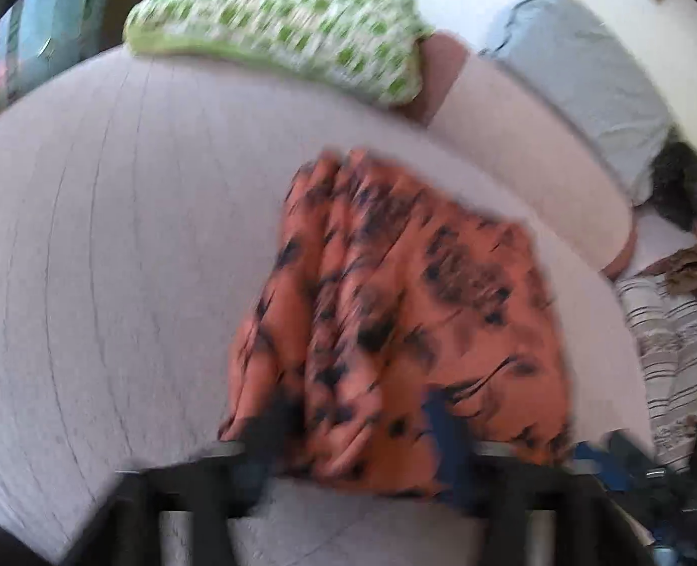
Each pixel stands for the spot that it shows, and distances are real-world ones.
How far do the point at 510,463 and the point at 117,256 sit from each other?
8.52 inches

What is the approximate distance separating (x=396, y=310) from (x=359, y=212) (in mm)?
72

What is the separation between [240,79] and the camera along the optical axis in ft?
1.181

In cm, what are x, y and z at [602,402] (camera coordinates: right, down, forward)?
(36.7, 16.2, 30.4)

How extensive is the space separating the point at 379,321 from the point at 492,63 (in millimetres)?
768

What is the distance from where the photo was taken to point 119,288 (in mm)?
141

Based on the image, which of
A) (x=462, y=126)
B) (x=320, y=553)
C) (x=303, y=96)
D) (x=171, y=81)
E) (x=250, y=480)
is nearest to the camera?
(x=250, y=480)

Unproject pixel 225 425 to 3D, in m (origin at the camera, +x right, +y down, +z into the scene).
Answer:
(-0.060, 0.067, 0.128)

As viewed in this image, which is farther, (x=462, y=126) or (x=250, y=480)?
(x=462, y=126)

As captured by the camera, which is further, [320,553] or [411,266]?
[411,266]

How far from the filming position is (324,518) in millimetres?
124

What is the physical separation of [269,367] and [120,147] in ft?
0.813

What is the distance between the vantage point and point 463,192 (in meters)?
0.430

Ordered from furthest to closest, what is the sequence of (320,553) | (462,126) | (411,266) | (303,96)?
(462,126) > (303,96) > (411,266) > (320,553)

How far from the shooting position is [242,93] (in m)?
0.334

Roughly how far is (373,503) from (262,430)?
106 mm

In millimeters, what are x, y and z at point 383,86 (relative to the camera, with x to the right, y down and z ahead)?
(57, -335, 440)

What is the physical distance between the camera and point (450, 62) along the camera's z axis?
50.4cm

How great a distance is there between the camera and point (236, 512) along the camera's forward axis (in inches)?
2.24

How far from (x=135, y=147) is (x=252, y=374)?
9.39 inches

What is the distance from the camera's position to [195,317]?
0.508 feet

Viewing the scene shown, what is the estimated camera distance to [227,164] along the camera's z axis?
0.242 meters
